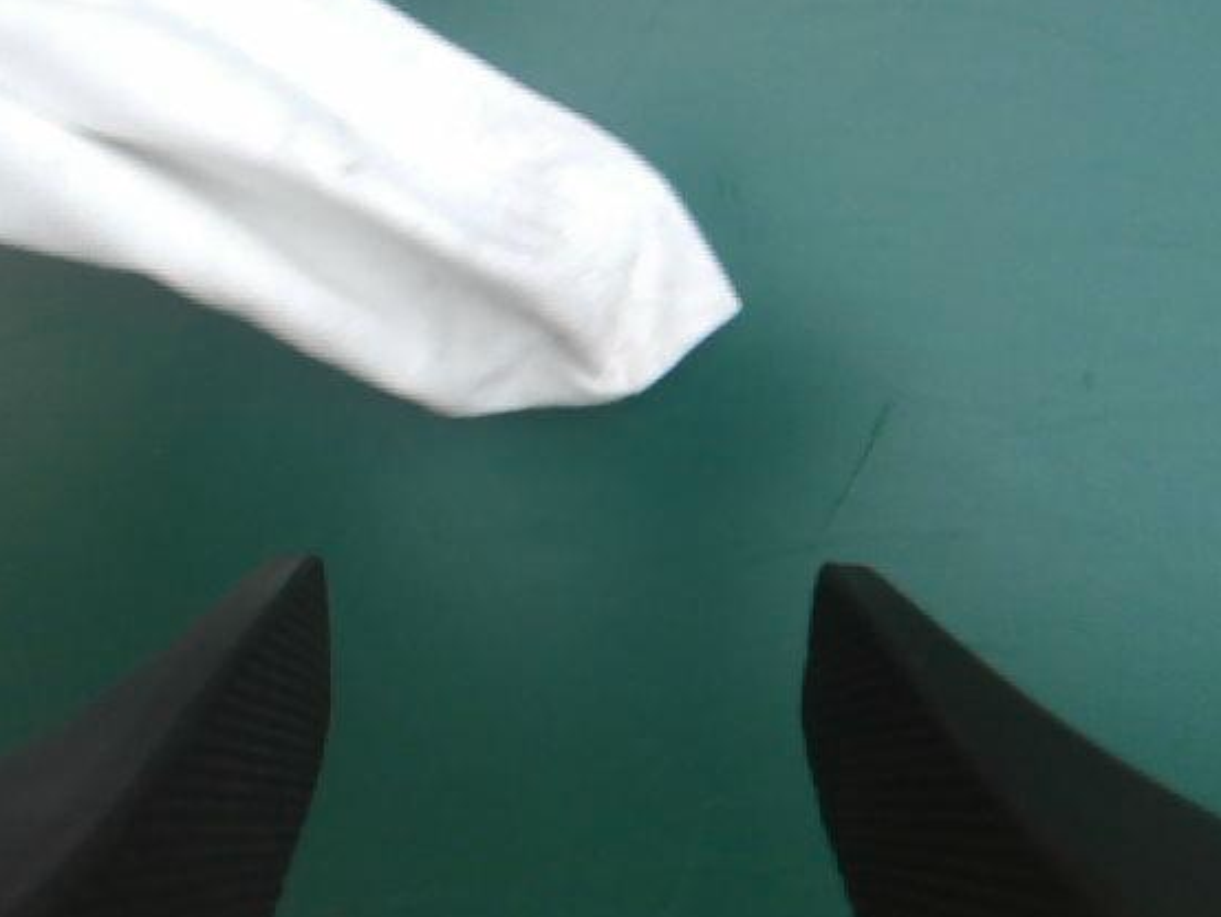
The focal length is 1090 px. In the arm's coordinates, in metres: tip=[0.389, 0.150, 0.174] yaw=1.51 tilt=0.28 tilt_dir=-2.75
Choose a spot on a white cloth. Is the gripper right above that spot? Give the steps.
White cloth: pixel (109, 73)
Going straight down, the gripper lands at: (617, 468)
Offset right in the image: about -0.099 m
Offset up in the image: about 0.073 m
Image right, in the arm's axes = (cos(yaw), sin(yaw)) = (cos(1.51), sin(1.51)) = (0.061, 0.998)
Image up, in the arm's axes = (-sin(yaw), cos(yaw)) = (-0.998, 0.061)
Move = offset right * image right + offset up * image up = -0.099 * (0.061, 0.998) + 0.073 * (-0.998, 0.061) = (-0.079, -0.094) m
New position = tip + move = (0.389, 0.150) + (-0.079, -0.094) = (0.310, 0.056) m
Distance to move = sqrt((-0.079)^2 + (-0.094)^2) = 0.123 m
Lined up (within 0.02 m)? 0.123 >= 0.02, so no
